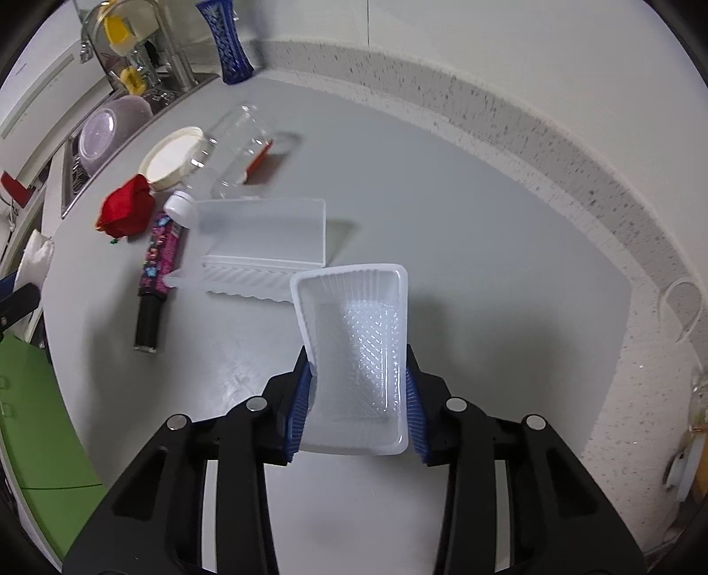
Of the spot at pixel (509, 410) and the spot at pixel (133, 349), nearest the camera position is the spot at pixel (509, 410).
Of the spot at pixel (427, 242) and the spot at pixel (280, 71), the more remote from the camera is the spot at pixel (280, 71).
Of the spot at pixel (327, 71) and the spot at pixel (538, 307), the lower depth value goes to the spot at pixel (538, 307).
The spot at pixel (328, 105) sits 272 millimeters from the camera.
